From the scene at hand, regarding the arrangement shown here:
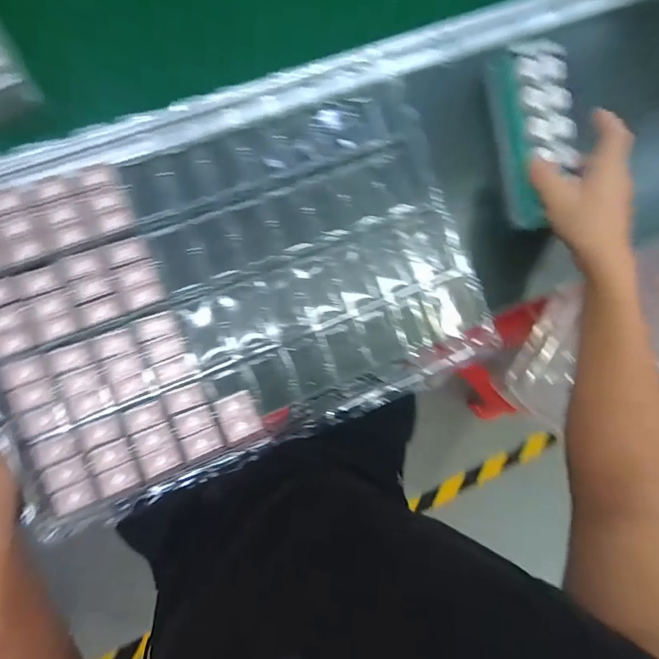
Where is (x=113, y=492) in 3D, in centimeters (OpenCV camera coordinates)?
(-20.9, 15.7, 36.4)

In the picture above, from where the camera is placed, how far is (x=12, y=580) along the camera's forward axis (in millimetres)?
307

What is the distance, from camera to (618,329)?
38.1 centimetres

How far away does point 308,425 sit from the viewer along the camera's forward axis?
42.1 centimetres

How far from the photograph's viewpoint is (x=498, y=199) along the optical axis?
491 millimetres

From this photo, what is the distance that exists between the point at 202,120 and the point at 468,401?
1136mm

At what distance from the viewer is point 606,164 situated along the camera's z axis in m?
0.410

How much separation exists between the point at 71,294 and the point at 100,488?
188 mm

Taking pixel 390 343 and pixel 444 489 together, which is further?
pixel 444 489

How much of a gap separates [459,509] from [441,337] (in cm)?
90.1

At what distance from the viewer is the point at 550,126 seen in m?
0.456

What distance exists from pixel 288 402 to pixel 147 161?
0.285m

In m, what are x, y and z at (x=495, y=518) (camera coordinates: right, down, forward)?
(0.435, 0.501, 1.078)

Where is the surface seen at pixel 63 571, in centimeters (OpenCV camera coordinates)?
(-51.0, 46.3, 70.9)

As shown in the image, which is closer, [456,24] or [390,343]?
[390,343]

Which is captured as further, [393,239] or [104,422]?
[393,239]

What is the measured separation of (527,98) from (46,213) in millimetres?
510

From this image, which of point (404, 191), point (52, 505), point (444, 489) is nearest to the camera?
point (52, 505)

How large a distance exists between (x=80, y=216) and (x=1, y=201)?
71mm

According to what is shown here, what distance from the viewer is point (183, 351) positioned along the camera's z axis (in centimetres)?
39.3

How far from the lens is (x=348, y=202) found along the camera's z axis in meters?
0.437

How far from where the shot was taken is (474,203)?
499 mm

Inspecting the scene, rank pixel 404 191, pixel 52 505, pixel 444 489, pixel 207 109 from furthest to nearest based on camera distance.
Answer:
pixel 444 489 → pixel 404 191 → pixel 207 109 → pixel 52 505
